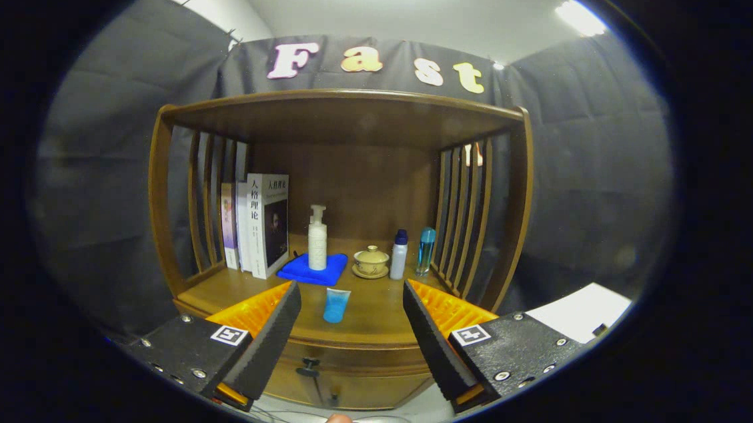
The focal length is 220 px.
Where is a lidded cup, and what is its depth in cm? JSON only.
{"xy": [372, 260], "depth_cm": 45.7}
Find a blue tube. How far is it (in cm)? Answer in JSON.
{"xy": [337, 306], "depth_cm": 33.3}
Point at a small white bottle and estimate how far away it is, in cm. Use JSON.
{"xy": [397, 255], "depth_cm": 45.4}
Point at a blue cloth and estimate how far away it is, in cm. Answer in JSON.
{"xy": [311, 268], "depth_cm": 47.0}
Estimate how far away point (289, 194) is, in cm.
57.8
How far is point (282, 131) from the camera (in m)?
0.415
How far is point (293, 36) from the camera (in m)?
0.825
